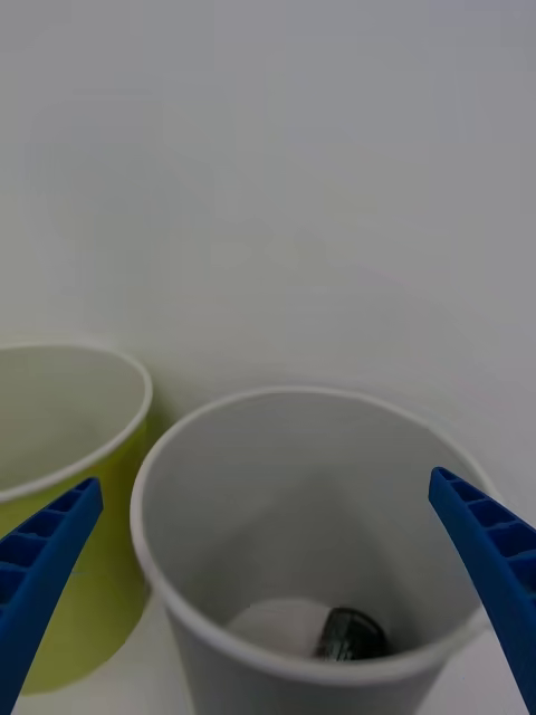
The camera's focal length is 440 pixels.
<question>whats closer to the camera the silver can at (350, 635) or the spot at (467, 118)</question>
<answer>the spot at (467, 118)</answer>
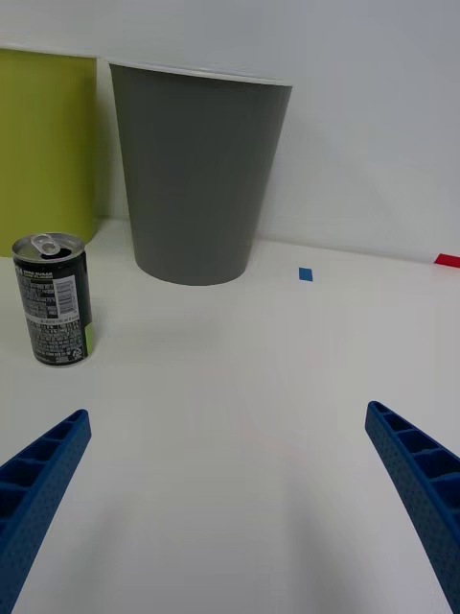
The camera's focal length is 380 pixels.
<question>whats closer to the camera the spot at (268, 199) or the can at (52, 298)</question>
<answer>the can at (52, 298)</answer>
